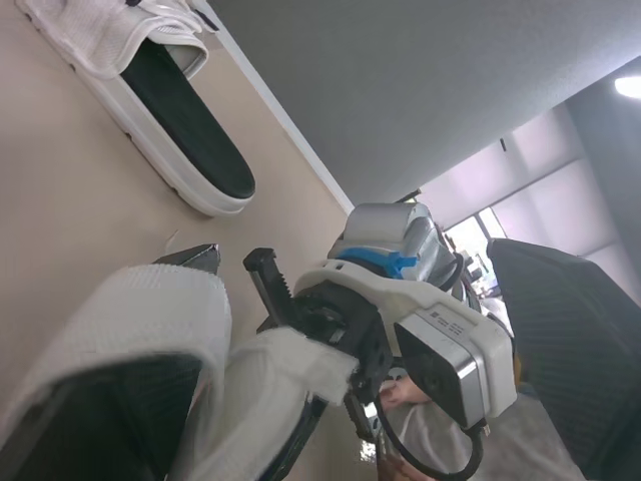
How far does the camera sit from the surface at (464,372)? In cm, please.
approximately 15.4 cm
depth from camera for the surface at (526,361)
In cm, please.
approximately 8.4 cm
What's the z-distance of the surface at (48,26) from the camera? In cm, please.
approximately 23.5 cm
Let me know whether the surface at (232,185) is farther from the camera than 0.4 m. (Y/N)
N
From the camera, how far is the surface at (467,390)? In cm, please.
approximately 15.8 cm
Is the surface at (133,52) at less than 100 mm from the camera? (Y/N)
N
